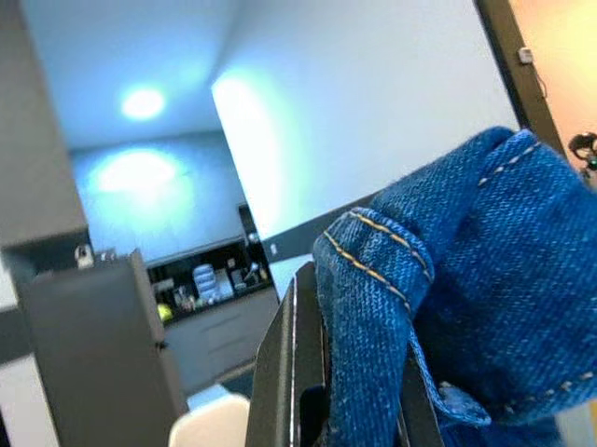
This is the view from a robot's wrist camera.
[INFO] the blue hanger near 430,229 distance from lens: blue hanger not found
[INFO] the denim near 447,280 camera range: 7.8 cm
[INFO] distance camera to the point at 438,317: 8.1 cm
